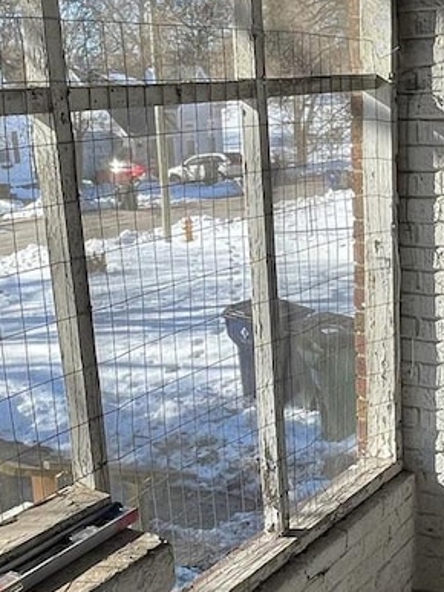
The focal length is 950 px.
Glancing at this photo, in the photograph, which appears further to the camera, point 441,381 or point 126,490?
point 441,381

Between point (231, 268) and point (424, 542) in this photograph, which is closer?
point (231, 268)

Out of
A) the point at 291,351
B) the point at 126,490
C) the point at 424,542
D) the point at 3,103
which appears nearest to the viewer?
the point at 3,103

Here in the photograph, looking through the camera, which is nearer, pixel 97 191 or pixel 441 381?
pixel 97 191

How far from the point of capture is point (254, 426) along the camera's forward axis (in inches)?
114

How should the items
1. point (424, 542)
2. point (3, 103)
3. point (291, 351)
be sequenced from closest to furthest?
point (3, 103) → point (291, 351) → point (424, 542)

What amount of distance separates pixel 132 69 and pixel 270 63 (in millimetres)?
611

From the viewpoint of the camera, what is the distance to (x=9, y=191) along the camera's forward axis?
2070 mm

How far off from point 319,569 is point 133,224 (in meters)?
1.41

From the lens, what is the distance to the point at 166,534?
102 inches

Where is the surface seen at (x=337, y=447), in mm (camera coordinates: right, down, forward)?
(419, 552, 3423)

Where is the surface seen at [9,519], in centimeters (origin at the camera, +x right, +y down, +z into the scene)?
(-47, 50, 214)

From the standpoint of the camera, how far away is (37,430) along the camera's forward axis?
7.22 feet

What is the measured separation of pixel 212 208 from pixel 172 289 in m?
0.28

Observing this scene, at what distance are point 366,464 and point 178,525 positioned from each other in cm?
115

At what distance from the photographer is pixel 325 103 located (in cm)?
312

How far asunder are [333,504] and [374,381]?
544 millimetres

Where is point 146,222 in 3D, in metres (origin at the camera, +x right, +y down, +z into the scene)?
(-0.18, -0.18, 2.38)

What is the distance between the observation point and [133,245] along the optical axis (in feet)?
7.77

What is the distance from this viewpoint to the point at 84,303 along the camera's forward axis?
7.36 ft

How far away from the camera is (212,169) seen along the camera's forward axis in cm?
263

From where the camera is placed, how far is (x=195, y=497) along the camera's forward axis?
2.69 meters

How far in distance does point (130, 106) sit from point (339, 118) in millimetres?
1105
